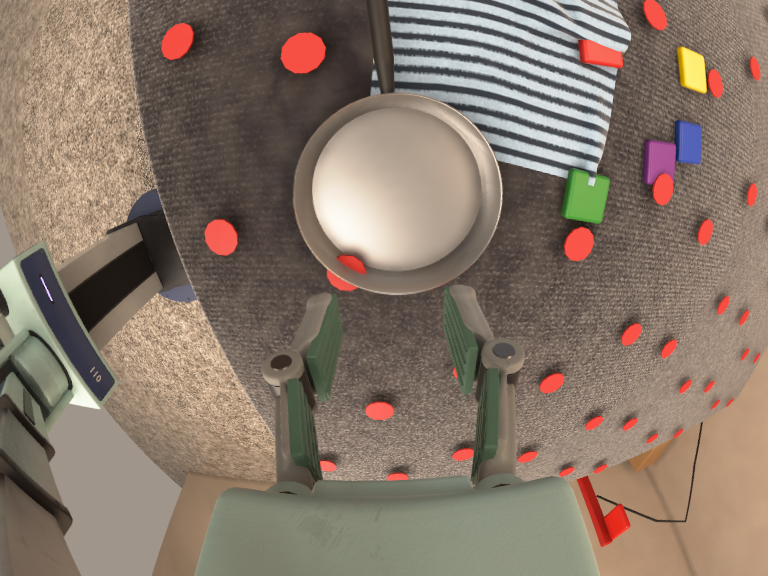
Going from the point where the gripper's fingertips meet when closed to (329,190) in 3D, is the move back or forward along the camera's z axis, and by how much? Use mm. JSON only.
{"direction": "forward", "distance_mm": 236}

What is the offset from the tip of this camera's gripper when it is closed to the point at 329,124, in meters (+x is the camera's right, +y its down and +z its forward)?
(-0.062, -0.193, 0.168)

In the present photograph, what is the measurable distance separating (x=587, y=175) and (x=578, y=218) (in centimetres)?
6.2

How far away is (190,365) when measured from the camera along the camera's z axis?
150.4 cm

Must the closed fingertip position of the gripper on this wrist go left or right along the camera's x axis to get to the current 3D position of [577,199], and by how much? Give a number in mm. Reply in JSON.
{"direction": "right", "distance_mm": 256}

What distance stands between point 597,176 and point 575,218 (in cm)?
6.9

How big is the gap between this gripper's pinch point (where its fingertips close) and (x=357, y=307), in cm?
32.7

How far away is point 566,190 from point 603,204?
64 millimetres

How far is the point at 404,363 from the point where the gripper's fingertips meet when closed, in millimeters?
394

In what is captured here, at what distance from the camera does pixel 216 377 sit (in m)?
1.54

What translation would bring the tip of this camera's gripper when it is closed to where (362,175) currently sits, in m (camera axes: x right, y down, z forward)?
(-0.030, -0.153, 0.227)

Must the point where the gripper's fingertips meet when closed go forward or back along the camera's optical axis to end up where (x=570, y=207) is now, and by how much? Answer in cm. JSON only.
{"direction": "forward", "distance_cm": 22.6}

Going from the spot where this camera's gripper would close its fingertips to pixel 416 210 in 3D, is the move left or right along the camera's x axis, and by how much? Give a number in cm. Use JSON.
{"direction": "right", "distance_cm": 3.7}

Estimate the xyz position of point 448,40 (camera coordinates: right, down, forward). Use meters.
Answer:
(0.075, -0.289, 0.283)

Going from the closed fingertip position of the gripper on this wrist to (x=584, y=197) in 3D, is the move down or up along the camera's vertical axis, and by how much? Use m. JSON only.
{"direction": "up", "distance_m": 0.140}

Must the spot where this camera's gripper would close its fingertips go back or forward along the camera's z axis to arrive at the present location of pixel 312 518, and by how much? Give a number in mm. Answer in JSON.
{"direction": "back", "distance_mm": 91}

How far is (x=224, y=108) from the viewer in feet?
1.04

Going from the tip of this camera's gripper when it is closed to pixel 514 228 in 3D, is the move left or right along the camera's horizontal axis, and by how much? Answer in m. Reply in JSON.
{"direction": "right", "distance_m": 0.174}

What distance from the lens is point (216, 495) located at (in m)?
2.00

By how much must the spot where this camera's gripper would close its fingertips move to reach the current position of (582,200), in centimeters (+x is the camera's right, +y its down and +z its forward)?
(26.5, -13.6, 22.0)
